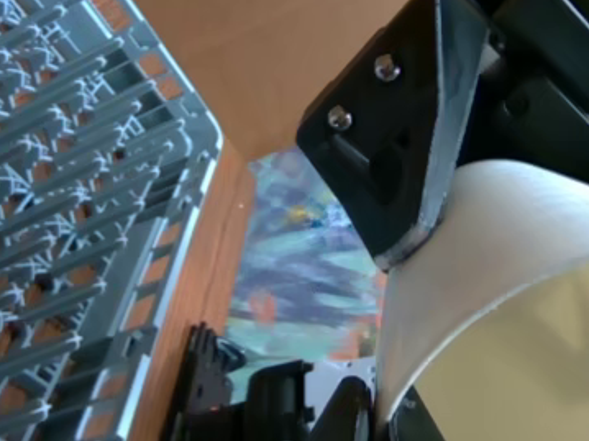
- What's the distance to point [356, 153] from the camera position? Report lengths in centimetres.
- around 14.4 centimetres
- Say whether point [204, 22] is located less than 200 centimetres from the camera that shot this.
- yes
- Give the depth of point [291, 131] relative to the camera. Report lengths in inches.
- around 36.0 inches
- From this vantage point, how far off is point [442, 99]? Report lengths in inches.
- around 4.8 inches
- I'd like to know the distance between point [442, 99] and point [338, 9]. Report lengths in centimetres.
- around 73.2 centimetres
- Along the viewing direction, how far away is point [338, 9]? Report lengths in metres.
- around 0.792 metres
